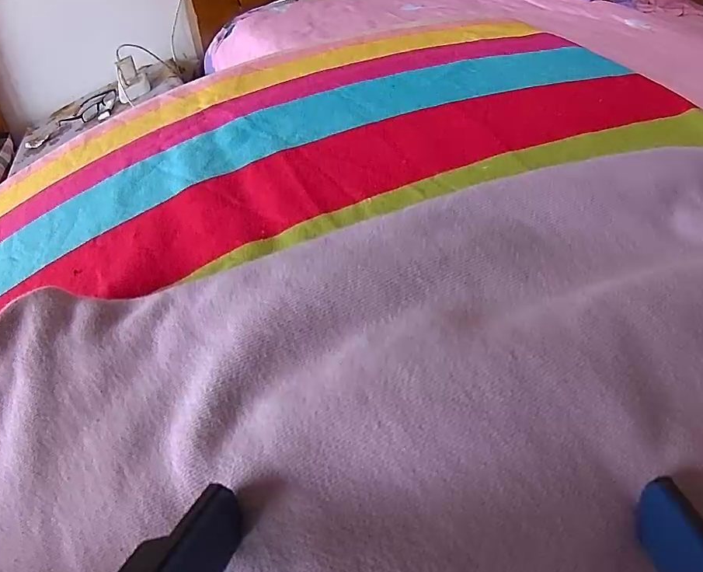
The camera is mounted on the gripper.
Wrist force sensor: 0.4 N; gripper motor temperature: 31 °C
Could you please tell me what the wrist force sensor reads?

It reads 0.4 N.

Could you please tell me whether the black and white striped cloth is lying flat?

The striped cloth isn't black and white; its stripes are yellow, magenta, turquoise, red and lime green.

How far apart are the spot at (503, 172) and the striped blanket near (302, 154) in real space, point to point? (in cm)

around 10.1 centimeters

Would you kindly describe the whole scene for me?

A plain, pale mauve fabric fills the foreground, with a brightly striped cloth beyond it and pink bedding at the back. At the upper left, a cluttered surface holds a white plug with cables next to a white wall. The tips of the gripper show at the bottom edge.

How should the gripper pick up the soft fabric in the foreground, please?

Gently pinch a raised fold.

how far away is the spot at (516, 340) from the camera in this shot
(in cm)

around 12.8 centimeters

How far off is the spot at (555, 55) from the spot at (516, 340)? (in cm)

around 30.3 centimeters

